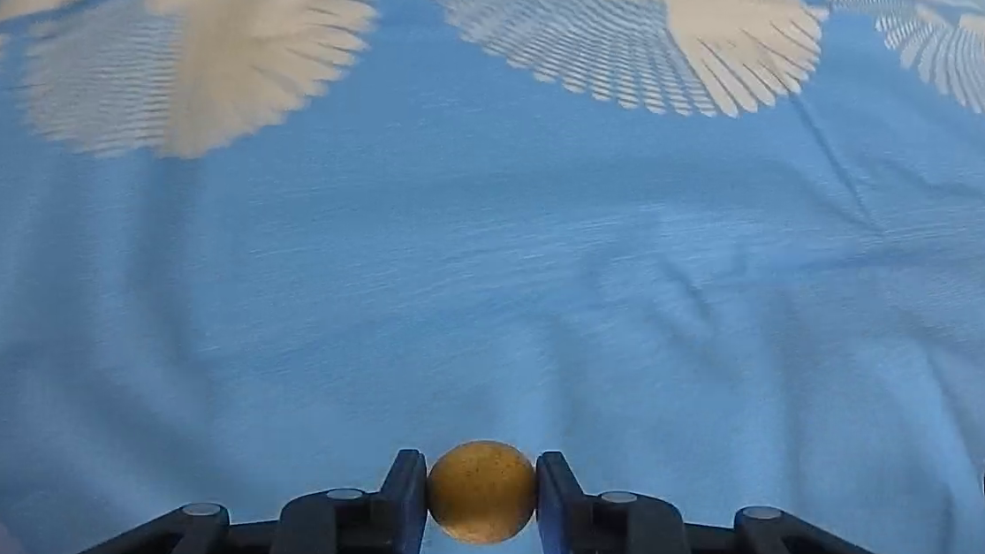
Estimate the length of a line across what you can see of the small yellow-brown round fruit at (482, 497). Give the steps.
True span ~ 2.1 cm
Edge pixels: (482, 441), (482, 544)
Span in the image = 544 - 441 = 103 px
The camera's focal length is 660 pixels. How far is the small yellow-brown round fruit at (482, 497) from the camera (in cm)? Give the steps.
Distance = focal length * true span / span in the image = 660 * 2.1 / 103 = 13.5 cm
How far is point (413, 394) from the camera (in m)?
0.239
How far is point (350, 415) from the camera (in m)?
0.234
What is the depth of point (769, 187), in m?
0.294
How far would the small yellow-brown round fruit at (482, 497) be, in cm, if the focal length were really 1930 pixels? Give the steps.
Distance = focal length * true span / span in the image = 1930 * 2.1 / 103 = 39.3 cm
